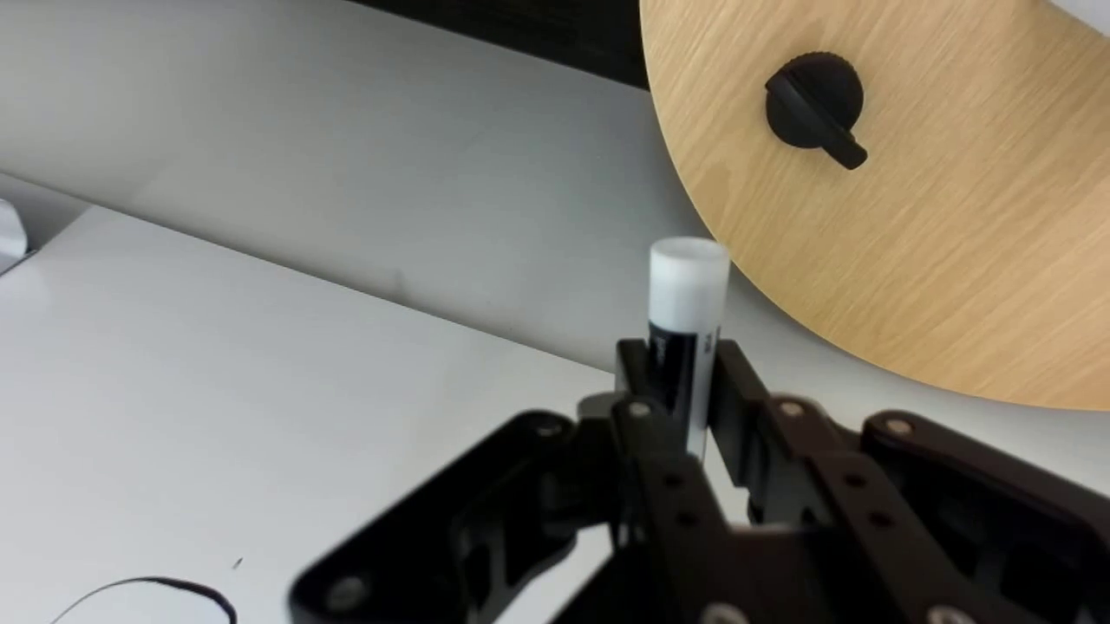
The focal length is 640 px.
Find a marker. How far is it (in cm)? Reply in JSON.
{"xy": [688, 289], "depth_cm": 14.8}
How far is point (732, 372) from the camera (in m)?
0.147
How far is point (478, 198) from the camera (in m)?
0.745
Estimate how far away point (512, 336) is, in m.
0.569
